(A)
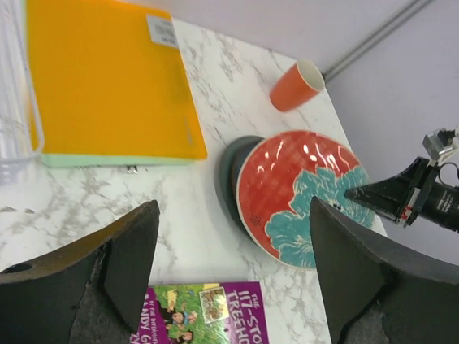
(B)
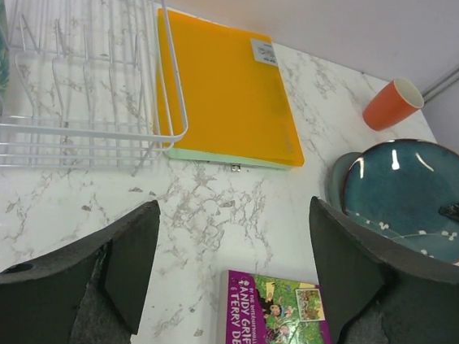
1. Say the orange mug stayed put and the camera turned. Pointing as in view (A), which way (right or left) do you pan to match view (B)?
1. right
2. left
2.
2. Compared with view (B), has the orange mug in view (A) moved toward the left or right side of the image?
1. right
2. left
2.
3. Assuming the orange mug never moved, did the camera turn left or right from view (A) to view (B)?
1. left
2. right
1.
